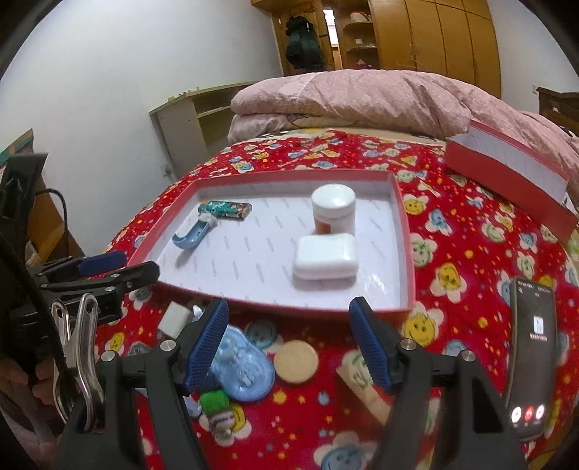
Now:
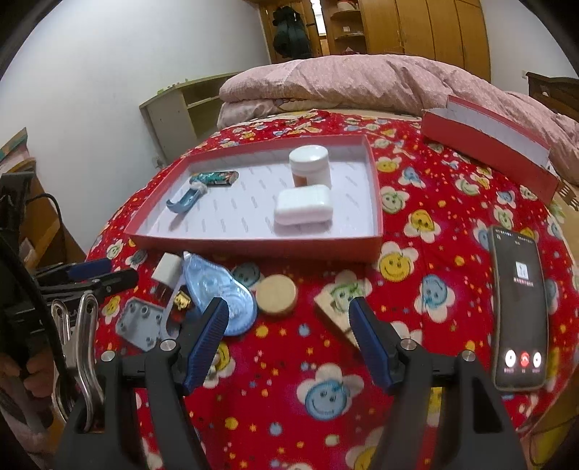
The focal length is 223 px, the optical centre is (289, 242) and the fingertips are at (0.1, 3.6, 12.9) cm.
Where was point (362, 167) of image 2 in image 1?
[387, 208]
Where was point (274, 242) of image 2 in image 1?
[297, 309]
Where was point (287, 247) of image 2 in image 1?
[308, 312]
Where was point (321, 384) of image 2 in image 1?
[338, 449]
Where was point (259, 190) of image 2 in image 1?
[275, 230]
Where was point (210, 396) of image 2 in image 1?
[224, 452]
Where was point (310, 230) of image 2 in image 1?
[332, 285]
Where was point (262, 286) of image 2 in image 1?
[281, 354]
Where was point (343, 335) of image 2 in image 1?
[364, 406]
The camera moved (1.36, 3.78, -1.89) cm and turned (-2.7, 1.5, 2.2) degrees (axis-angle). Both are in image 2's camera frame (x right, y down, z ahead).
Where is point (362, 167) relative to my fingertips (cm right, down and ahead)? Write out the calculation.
Match in image 1: (387, 208)
Lens distortion: too large to triangulate
Estimated depth ≈ 25.4 cm
Right of the camera ≈ 8.9 cm
Down from the camera ≈ -9.2 cm
Offset = (right, down, depth) − fingertips = (8.9, -9.2, 25.4) − (0.1, 3.6, 12.9) = (8.8, -12.8, 12.5) cm
Would closing now pinch that exact spot? no
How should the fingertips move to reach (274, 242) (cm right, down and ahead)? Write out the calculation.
Match in image 1: (297, 309)
Lens distortion: small
Without the rotation = (297, 309) rotated by (2.7, -1.5, -2.2) degrees = (293, 297)
Disparity in y = 297 − 242 = 55 px
Pixels from centre = 297 − 242 = 55 px
Depth = (focal length × move down − pixels from centre × move ahead) ÷ disparity = (223 × 3.78 − 55 × (-1.89)) ÷ 55 = (842.94 − (-103.95)) ÷ 55 = 946.89 ÷ 55 = 17.2 cm
Right of the camera = (x − centre x) × depth ÷ focal length = (274 − 289) × 17.2 ÷ 223 = -1.2 cm
Down from the camera = (y − centre y) × depth ÷ focal length = (242 − 242) × 17.2 ÷ 223 = 0.0 cm
Offset = (right, down, depth) − fingertips = (-1.2, 0.0, 17.2) − (0.1, 3.6, 12.9) = (-1.3, -3.6, 4.3) cm
Would closing now pinch that exact spot? no
